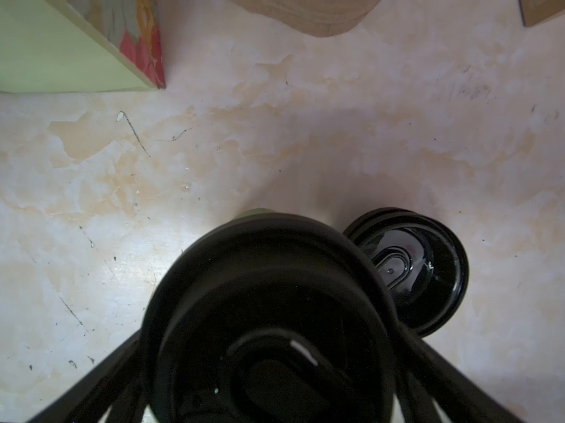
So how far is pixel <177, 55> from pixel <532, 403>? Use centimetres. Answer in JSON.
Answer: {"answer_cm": 43.0}
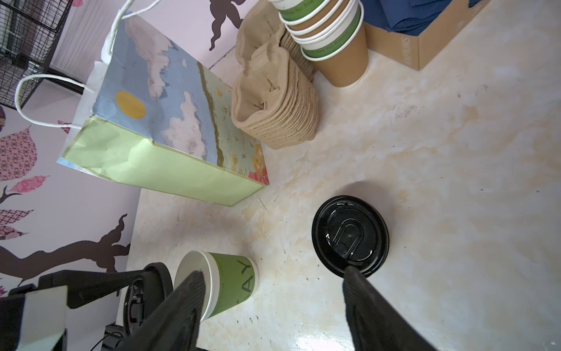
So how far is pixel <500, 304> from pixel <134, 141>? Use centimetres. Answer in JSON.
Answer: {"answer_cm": 38.9}
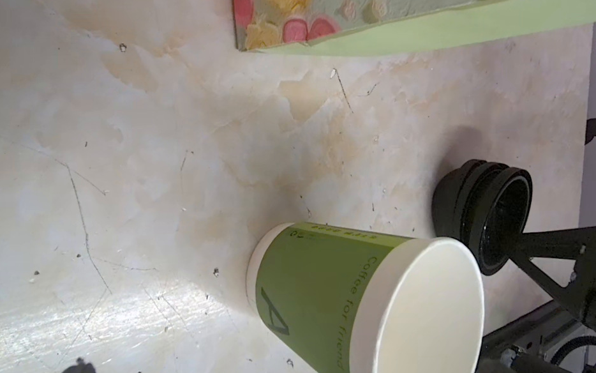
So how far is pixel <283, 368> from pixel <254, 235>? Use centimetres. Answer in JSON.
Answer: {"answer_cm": 9.1}
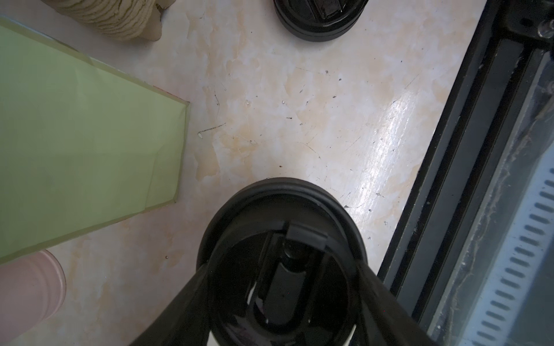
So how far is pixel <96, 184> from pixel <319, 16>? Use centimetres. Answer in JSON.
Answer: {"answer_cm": 22.1}
